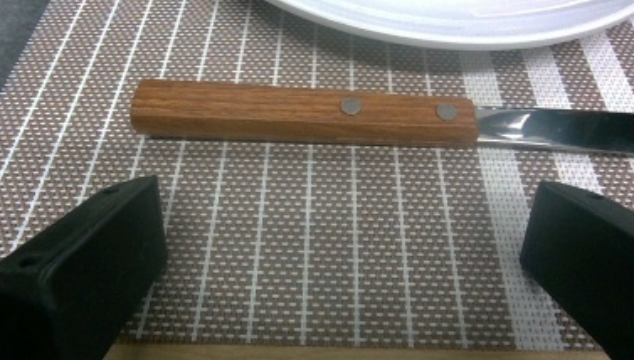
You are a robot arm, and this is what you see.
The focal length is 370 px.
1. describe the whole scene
A knife with a brown wooden handle and a shiny metal blade lies sideways on a woven placemat with white stripes. The rim of a white dish shows at the top, and a strip of light brown surface runs along the bottom edge. Two black gripper fingers come in from the left and right.
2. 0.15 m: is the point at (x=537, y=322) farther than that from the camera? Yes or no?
no
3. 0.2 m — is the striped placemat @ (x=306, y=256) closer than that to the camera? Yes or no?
yes
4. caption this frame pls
A wooden-handled knife lies on a brown and white woven placemat below the edge of a white dish, with black gripper fingers on either side of the view.
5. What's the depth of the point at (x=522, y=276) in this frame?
0.095 m
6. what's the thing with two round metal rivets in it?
It's a knife with a wooden handle.
